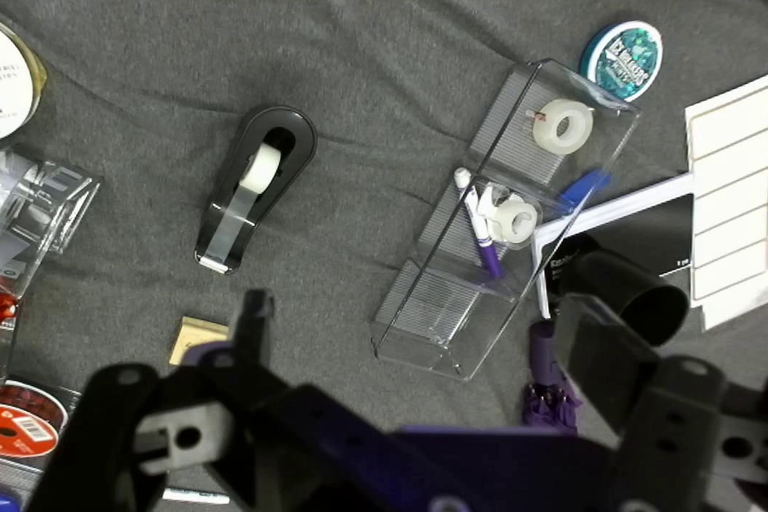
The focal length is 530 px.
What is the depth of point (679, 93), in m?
0.574
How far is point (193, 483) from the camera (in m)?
0.661
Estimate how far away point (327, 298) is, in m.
0.608
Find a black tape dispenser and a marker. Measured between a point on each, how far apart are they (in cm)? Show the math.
Black tape dispenser: pixel (273, 148), depth ≈ 46.5 cm
Marker: pixel (463, 176), depth ≈ 56.9 cm
Difference in the image plane ≈ 19.4 cm
Depth difference = 56.9 - 46.5 = 10.4 cm
Straight-line distance = √(difference in the image plane² + depth difference²) = √(19.4² + 10.4²) = 22.0 cm
